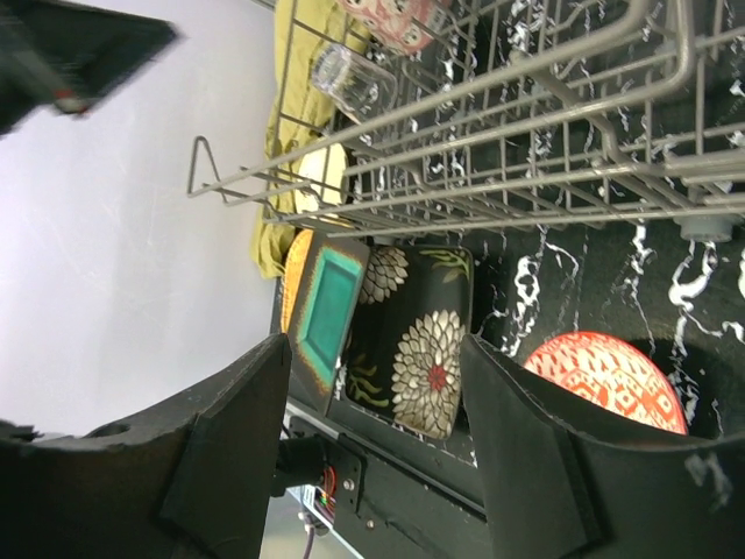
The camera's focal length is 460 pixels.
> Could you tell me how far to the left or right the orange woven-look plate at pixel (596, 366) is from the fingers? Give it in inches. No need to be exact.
Roughly 6 in to the right for the orange woven-look plate at pixel (596, 366).
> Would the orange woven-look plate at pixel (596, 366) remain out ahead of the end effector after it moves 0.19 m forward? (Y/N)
N
